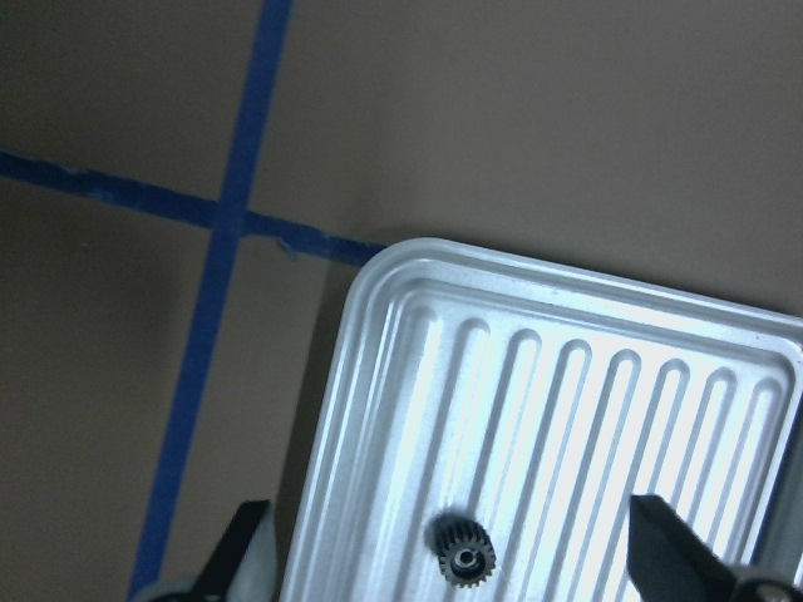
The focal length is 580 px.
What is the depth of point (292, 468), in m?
0.221
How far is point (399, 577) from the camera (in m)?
0.230
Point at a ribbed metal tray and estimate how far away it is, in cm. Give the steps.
Position in the image: (511, 391)
Edges: (322, 411), (767, 508)
Apparent span = √((767 − 322)² + (508 − 411)²) = 455 px
Physical span ≈ 18.7 cm
Depth = focal length × physical span ÷ apparent span = 580 × 18.7 ÷ 455 = 23.8 cm
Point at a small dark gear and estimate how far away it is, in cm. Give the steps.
Position in the image: (467, 557)
Edges: (439, 559), (492, 545)
Apparent span = √((492 − 439)² + (559 − 545)²) = 55 px
Physical span ≈ 2.1 cm
Depth = focal length × physical span ÷ apparent span = 580 × 2.1 ÷ 55 = 22.1 cm
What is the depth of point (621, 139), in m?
0.215
